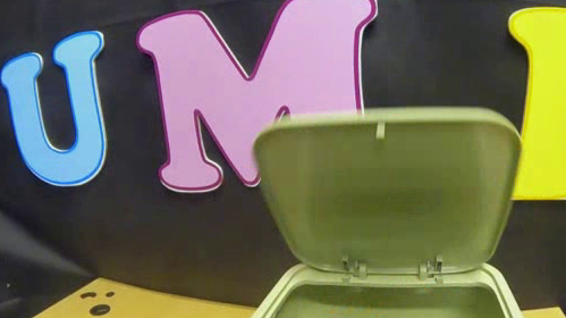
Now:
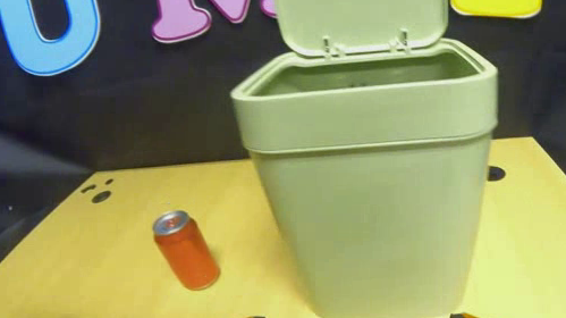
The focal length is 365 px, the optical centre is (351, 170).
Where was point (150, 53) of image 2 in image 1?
[158, 193]
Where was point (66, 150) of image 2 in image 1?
[69, 251]
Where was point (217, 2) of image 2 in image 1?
[230, 158]
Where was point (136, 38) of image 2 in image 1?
[144, 175]
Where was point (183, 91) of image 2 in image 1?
[191, 236]
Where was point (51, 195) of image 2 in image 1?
[51, 286]
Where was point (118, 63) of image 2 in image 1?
[125, 193]
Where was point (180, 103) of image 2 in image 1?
[187, 248]
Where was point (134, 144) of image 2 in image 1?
[138, 270]
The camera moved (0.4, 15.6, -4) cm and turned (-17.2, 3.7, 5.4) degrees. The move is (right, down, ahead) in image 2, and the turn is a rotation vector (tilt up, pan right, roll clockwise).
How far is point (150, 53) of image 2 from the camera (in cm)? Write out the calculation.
In image 1: (158, 193)
Lens distortion: too large to triangulate
Depth ≈ 57.2 cm
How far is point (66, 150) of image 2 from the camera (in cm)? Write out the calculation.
In image 1: (69, 251)
Lens distortion: too large to triangulate
Depth ≈ 75.9 cm
